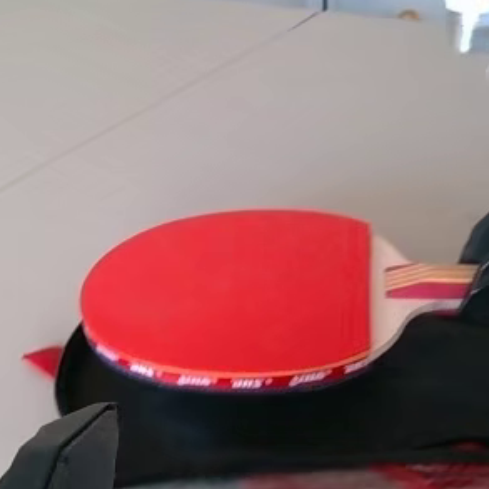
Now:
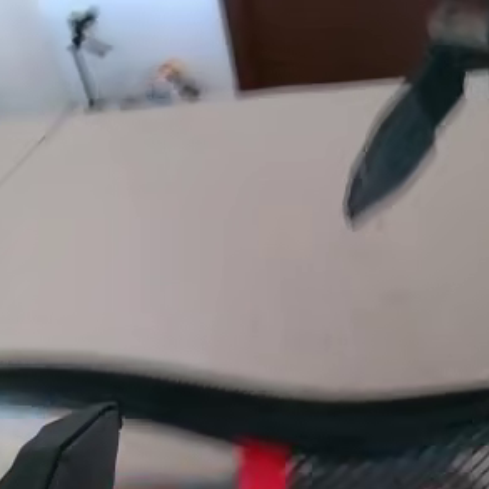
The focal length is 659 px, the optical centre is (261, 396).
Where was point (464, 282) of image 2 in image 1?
out of view
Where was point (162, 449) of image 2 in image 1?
hidden
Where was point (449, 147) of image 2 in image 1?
out of view
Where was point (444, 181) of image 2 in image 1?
out of view
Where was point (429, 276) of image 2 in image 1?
out of view
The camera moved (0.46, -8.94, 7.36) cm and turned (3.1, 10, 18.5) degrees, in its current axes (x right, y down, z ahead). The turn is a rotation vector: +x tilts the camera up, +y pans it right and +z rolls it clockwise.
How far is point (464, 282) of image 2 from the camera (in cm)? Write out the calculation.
In image 1: out of view, so can't triangulate
Depth by eye ≈ 40.5 cm
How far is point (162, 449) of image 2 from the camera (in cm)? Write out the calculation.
In image 1: hidden, so can't triangulate
Depth by eye ≈ 34.2 cm
